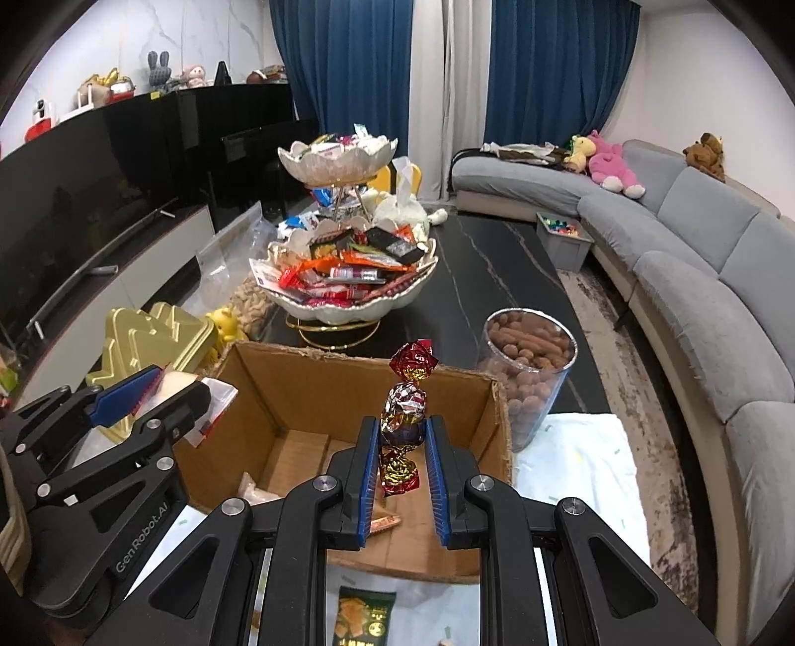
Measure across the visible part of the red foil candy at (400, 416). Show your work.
Actual size ≈ 1.6 cm
Endpoints: (381, 414), (423, 420)
Size in the image = sqrt((423 - 381)^2 + (420 - 414)^2) = 42 px
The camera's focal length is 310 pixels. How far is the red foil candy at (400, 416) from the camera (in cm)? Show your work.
Depth = focal length * actual size / size in the image = 310 * 1.6 / 42 = 11.8 cm
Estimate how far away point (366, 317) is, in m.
0.386
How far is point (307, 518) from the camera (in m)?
0.061
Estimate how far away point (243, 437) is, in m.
0.263
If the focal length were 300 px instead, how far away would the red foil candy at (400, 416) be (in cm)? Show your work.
Depth = focal length * actual size / size in the image = 300 * 1.6 / 42 = 11.4 cm
